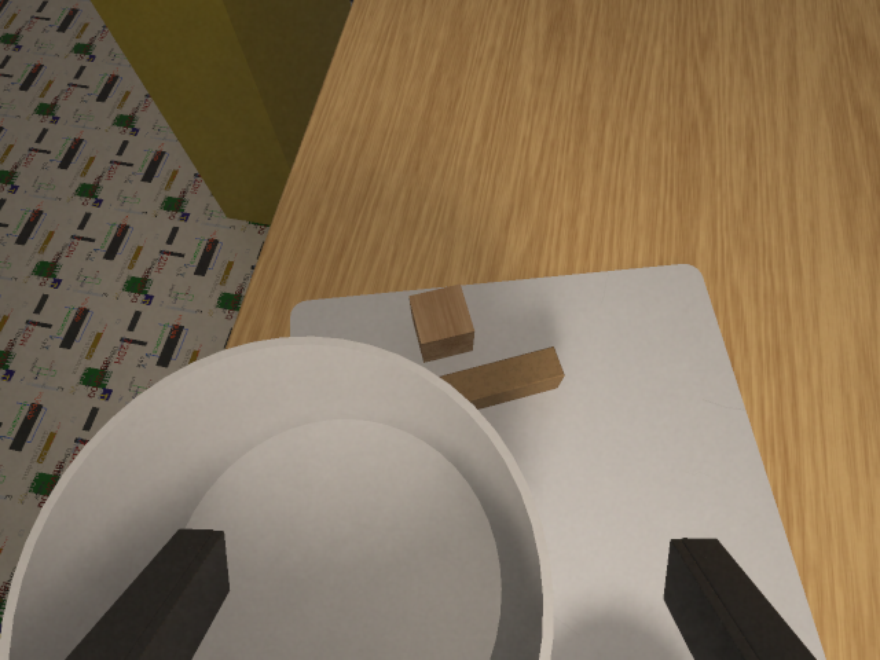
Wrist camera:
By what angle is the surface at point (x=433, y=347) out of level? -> 89°
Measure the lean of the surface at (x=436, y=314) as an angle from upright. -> 90°
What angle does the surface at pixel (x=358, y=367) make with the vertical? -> 1°
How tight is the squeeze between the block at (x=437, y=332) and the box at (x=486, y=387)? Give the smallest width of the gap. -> 2.0 cm
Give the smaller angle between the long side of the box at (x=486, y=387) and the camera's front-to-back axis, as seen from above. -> 77°
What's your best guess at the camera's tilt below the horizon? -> 67°
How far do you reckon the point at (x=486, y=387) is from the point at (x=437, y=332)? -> 4.5 cm
